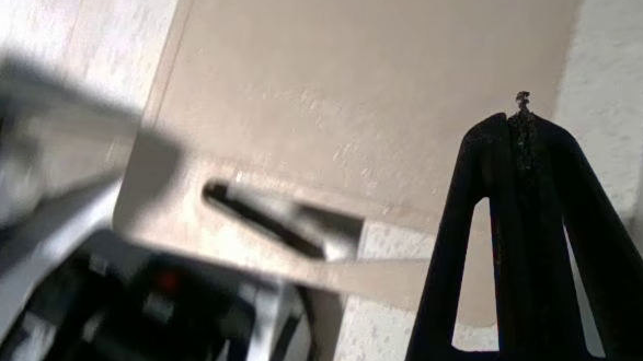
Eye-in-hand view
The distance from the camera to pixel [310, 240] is 45.6 cm.
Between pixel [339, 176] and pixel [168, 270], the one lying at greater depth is pixel [168, 270].
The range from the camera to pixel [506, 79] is 43.9 cm.
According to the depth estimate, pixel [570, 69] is 43.7 cm from the camera.
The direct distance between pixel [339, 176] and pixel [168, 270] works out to 57.8 cm.
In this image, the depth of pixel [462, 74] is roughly 44.3 cm.
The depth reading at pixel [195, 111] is 45.9 cm.
